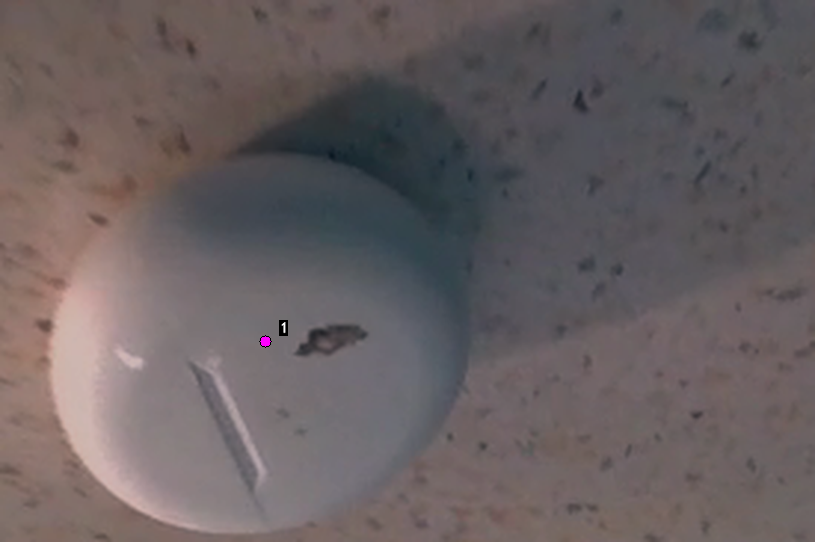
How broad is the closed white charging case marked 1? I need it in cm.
Edge to edge, the closed white charging case marked 1 spans 4.7cm.
